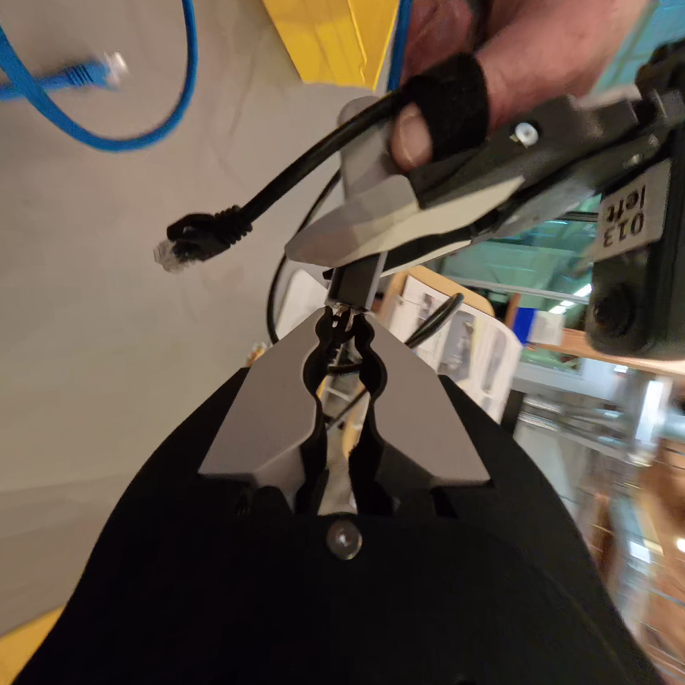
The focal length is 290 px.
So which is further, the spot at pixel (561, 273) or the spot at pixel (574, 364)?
the spot at pixel (561, 273)
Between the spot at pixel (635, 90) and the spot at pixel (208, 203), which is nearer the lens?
the spot at pixel (635, 90)
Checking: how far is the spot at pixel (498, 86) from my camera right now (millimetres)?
95 millimetres
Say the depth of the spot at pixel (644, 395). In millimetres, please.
2391 millimetres
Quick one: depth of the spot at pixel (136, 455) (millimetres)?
298 millimetres
